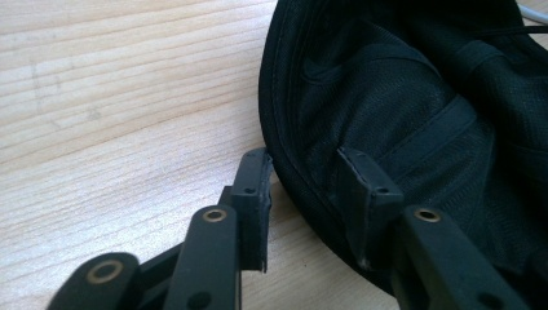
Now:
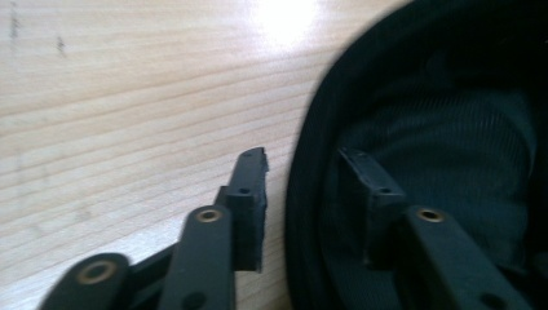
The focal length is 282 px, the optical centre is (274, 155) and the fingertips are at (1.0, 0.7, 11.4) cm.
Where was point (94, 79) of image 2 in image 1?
[97, 3]
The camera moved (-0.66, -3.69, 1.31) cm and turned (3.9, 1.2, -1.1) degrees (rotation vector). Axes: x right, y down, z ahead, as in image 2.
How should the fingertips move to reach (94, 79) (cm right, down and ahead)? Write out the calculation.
In image 1: (97, 3)
Lens distortion: small
Corrected for the turn = (97, 3) rotated by (-3.9, -1.2, 1.1) degrees = (98, 22)
Parallax in y = 22 − 79 = -57 px
Pixels from centre = 22 − 155 = -133 px
Depth = (focal length × move down − pixels from centre × move ahead) / parallax = (282 × (-3.69) − (-133) × 1.31) / (-57) = (-1040.58 − (-174.23)) / (-57) = -866.35 / (-57) = 15.2 cm
Right of the camera = (x − centre x) × depth / focal length = (94 − 274) × 15.2 / 282 = -9.7 cm
Down from the camera = (y − centre y) × depth / focal length = (79 − 155) × 15.2 / 282 = -4.1 cm
From the fingertips = (right, down, depth) − fingertips = (-9.7, -4.1, 15.2) − (1.0, 0.7, 11.4) = (-10.7, -4.8, 3.8) cm
Between the fingers? no
